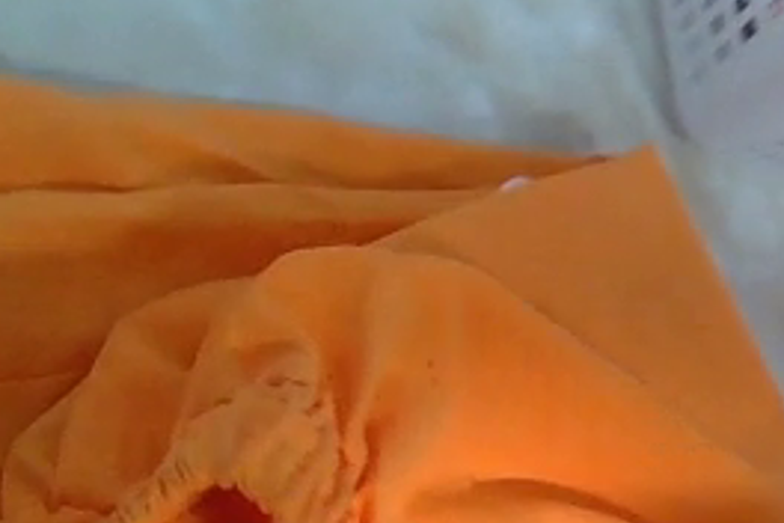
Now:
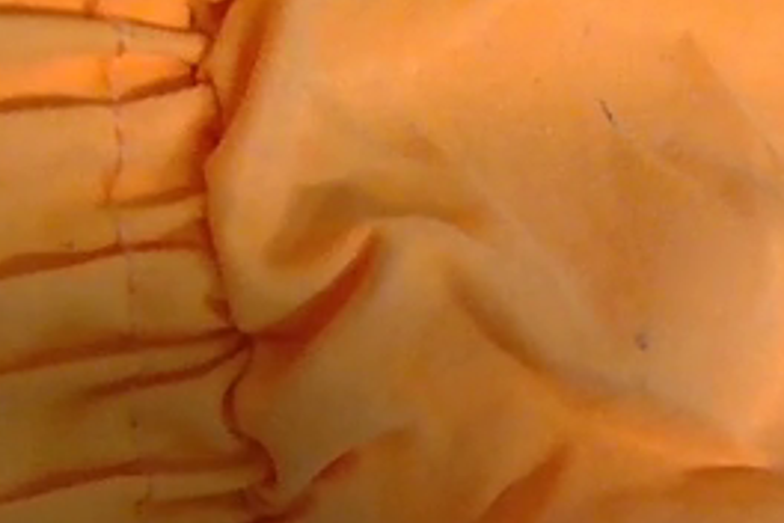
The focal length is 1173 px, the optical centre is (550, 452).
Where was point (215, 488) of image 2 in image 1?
out of view
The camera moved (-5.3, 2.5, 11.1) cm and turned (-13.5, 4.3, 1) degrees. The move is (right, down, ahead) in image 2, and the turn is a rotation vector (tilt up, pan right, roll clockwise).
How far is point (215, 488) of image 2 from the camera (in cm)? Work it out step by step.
Same point in image 1: out of view, so can't triangulate
Estimated depth ≈ 9.7 cm
